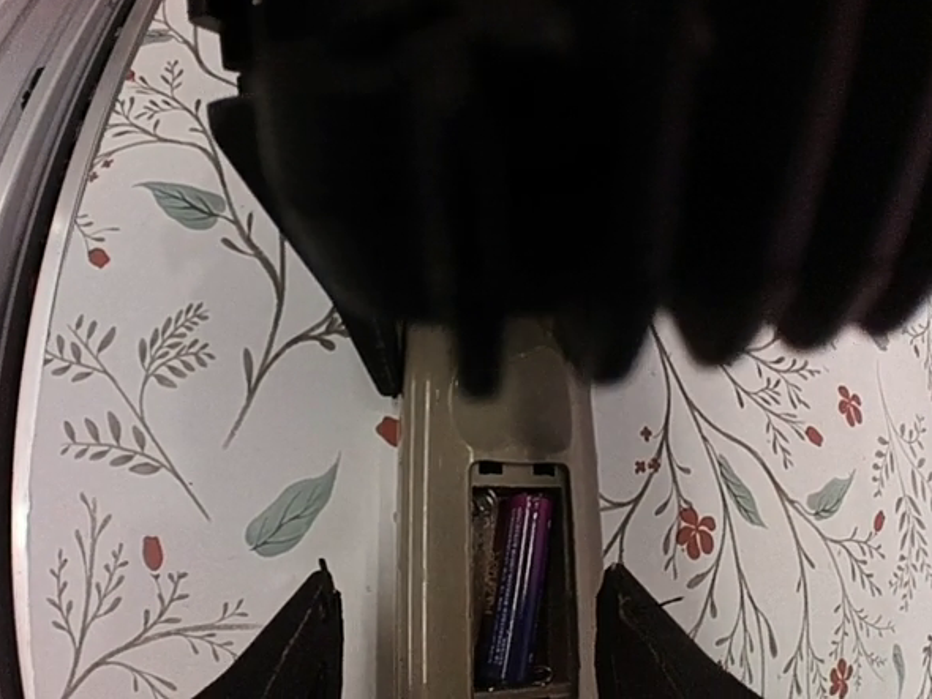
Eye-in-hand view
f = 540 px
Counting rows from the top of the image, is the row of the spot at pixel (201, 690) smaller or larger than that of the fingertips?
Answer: Larger.
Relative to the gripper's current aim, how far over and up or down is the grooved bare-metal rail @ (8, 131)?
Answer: 17.5 centimetres left, 8.9 centimetres up.
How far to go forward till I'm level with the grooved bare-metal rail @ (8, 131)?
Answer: 10.3 centimetres.
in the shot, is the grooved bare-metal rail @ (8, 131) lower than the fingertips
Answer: No.
